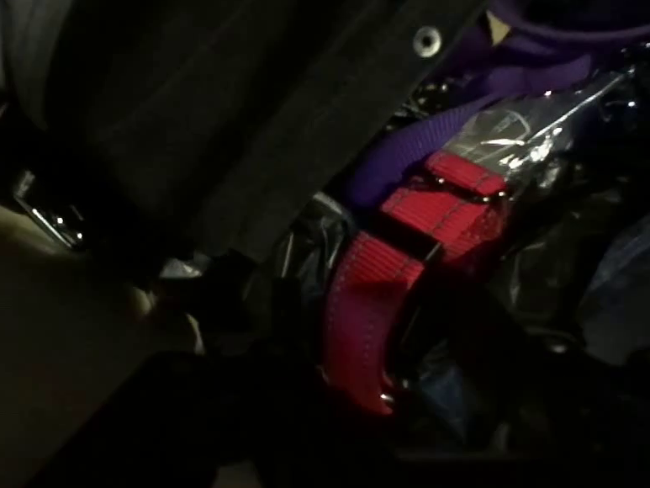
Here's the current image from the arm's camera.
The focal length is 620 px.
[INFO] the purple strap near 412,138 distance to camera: 18 centimeters
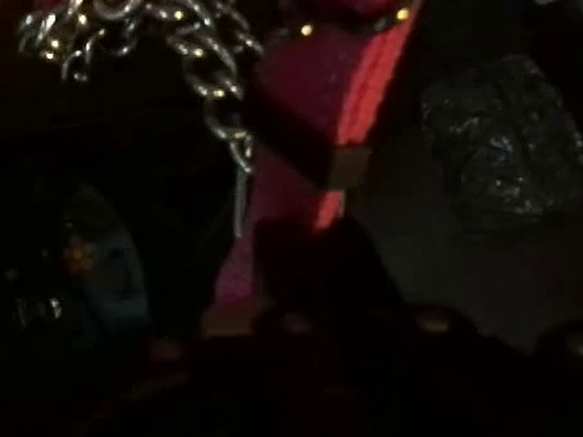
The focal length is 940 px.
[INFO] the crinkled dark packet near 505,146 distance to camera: 46 centimeters
